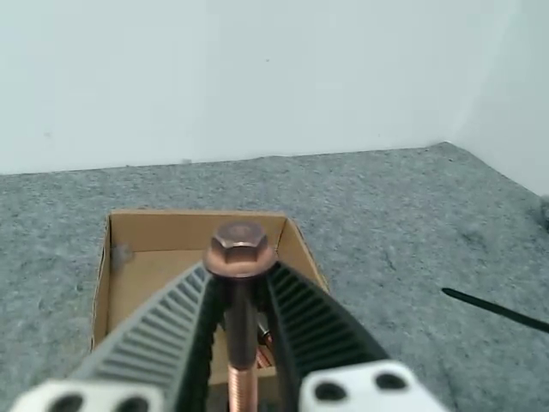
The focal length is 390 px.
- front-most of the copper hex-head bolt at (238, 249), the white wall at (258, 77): the copper hex-head bolt
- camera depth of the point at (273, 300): 10.4 cm
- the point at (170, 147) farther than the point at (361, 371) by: 52.6 cm
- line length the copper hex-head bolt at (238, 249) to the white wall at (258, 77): 51.7 cm
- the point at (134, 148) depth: 58.0 cm
